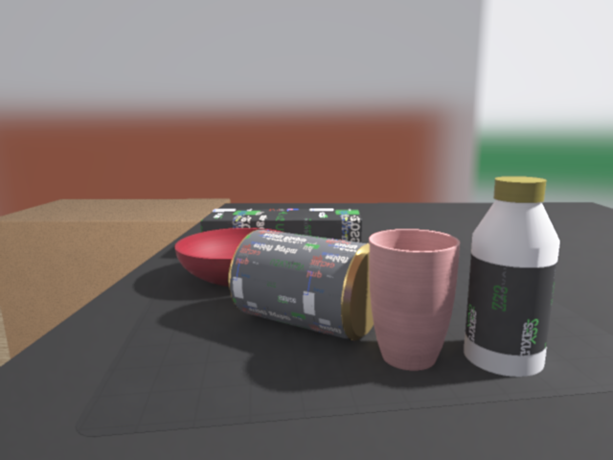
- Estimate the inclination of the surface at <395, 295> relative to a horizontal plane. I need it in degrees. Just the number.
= 87
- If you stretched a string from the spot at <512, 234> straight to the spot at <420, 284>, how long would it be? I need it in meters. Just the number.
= 0.065
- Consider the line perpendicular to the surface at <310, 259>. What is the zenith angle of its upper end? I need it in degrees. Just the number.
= 40
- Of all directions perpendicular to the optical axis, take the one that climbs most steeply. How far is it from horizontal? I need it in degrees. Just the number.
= 76
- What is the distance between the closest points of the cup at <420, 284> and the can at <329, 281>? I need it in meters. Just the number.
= 0.008
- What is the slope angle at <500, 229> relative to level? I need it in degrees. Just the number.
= 62
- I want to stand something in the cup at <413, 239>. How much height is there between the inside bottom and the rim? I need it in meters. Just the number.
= 0.081
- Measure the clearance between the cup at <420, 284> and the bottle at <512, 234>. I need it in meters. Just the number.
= 0.011
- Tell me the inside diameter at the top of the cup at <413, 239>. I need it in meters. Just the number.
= 0.056
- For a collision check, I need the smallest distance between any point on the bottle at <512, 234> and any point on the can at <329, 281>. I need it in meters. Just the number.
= 0.069
